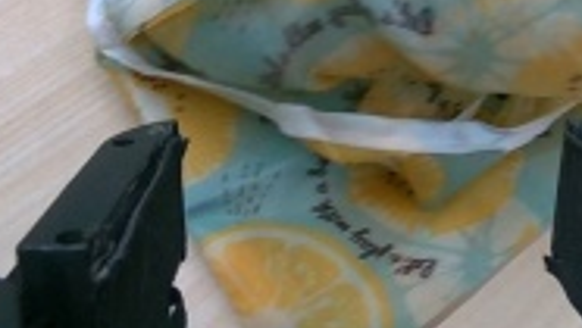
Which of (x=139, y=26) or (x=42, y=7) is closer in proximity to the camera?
(x=139, y=26)

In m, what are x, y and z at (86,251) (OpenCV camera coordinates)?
(-0.021, 0.009, 0.071)

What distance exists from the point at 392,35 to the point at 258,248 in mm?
64

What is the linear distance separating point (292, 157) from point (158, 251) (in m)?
0.09

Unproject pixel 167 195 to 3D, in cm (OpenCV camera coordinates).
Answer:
(-1.7, 0.4, 9.6)

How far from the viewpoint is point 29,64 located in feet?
0.65

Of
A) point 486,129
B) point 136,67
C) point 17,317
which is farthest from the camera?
point 136,67

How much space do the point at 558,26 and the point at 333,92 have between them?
5.3cm

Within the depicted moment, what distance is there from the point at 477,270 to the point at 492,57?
0.193 ft

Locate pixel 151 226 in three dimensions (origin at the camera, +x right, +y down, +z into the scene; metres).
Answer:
(-0.018, 0.008, 0.089)

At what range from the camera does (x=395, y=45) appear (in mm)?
138

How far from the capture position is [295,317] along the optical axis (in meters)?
0.16

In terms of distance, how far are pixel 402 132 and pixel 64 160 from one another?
91 millimetres

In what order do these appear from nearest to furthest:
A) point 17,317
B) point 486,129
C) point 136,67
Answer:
point 17,317
point 486,129
point 136,67

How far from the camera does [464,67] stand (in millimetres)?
137

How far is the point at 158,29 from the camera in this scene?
169 millimetres

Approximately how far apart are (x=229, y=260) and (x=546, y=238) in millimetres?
81

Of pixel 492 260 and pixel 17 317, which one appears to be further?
pixel 492 260

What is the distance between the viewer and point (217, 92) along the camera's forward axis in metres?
0.17

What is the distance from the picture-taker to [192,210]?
0.17 m

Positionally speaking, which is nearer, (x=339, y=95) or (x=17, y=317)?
(x=17, y=317)

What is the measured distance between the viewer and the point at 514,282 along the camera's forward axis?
0.17 meters

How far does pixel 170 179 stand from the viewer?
9.7 cm
